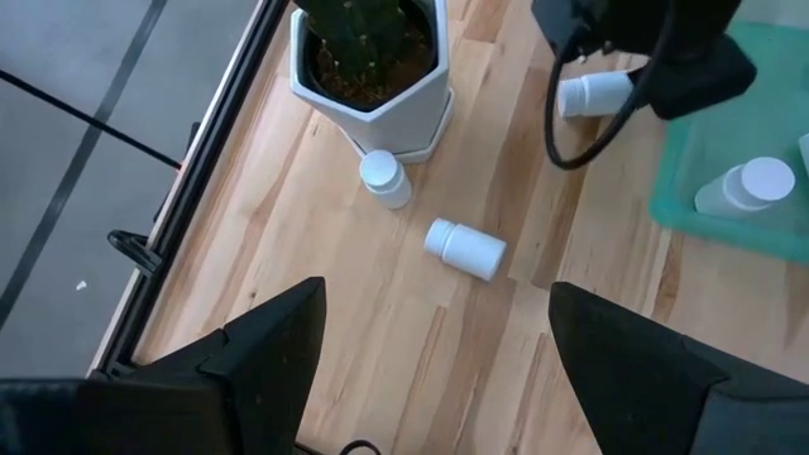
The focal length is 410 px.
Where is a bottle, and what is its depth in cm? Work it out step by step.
Position in the image: (468, 248)
Endpoints: (427, 233), (499, 262)
Apparent size = √((499 - 427)² + (262 - 233)²) = 78 px
True size ≈ 7.1 cm
Distance = focal length × true size / apparent size = 410 × 7.1 / 78 = 37.3 cm
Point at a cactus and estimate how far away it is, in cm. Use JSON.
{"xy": [358, 25], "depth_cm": 28.0}
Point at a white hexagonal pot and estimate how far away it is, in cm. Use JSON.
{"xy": [402, 127], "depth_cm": 35.8}
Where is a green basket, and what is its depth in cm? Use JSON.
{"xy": [748, 128], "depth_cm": 39.1}
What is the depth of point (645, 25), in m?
0.237
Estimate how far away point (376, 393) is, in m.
0.399
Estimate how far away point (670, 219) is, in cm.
38.6
